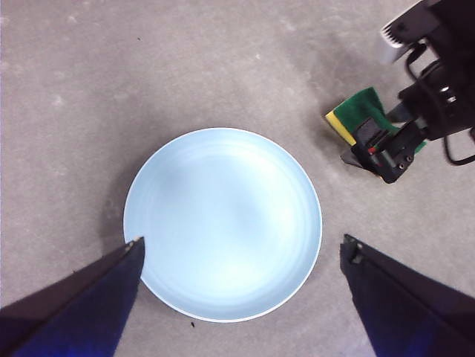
**Which side edge of the image is the sponge not close to, right or left?**
left

**If I rotate the picture 270 degrees clockwise, is the gripper below or above the sponge?**
below

